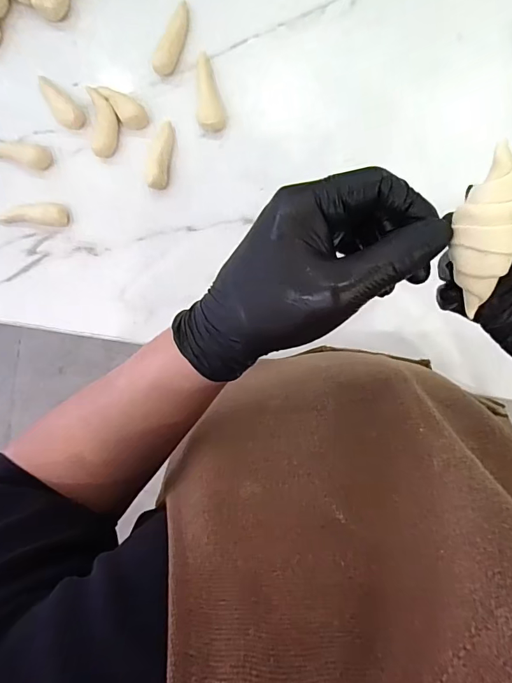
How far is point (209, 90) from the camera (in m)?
0.52
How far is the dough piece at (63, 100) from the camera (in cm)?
54.1
